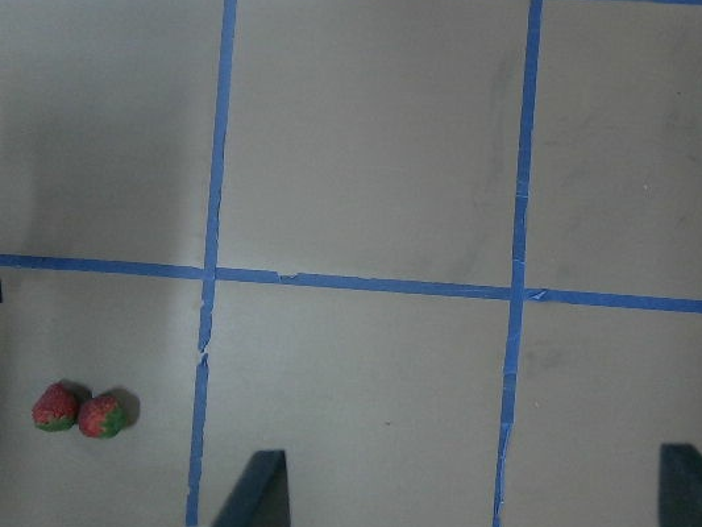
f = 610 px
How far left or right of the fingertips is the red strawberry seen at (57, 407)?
29.6 centimeters left
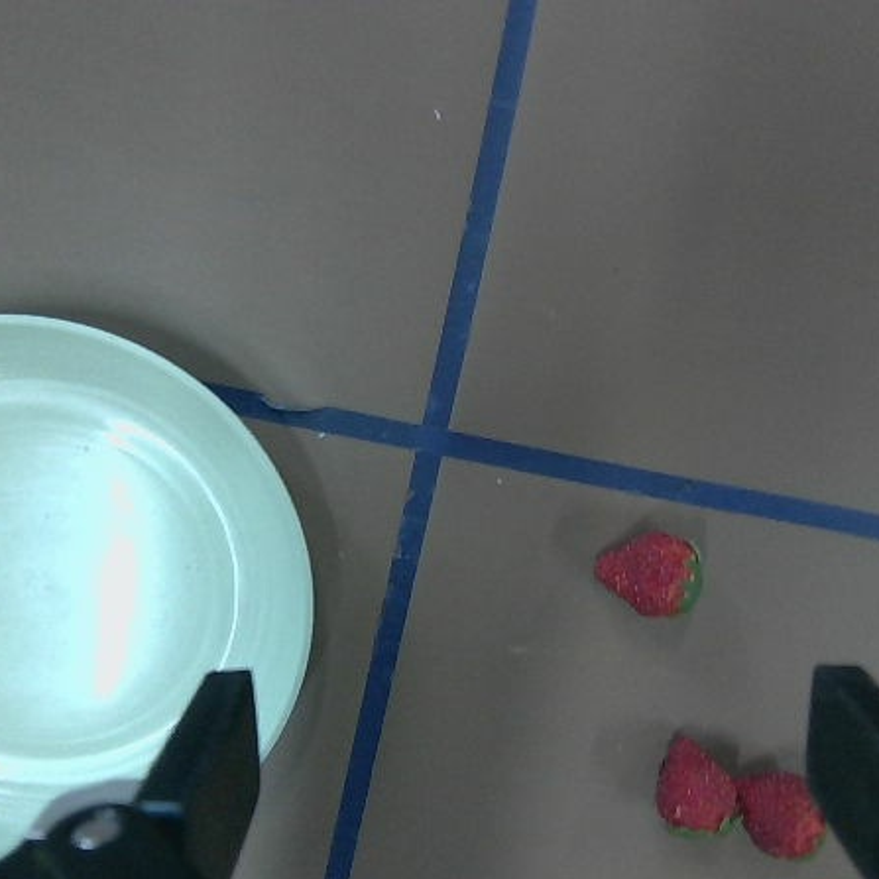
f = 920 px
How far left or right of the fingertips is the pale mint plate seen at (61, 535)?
16.1 centimeters left
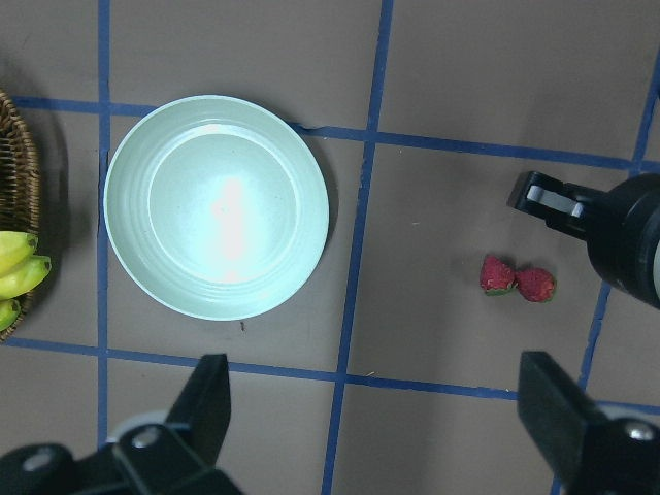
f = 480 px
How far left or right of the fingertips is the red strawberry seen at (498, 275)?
12.6 centimeters right
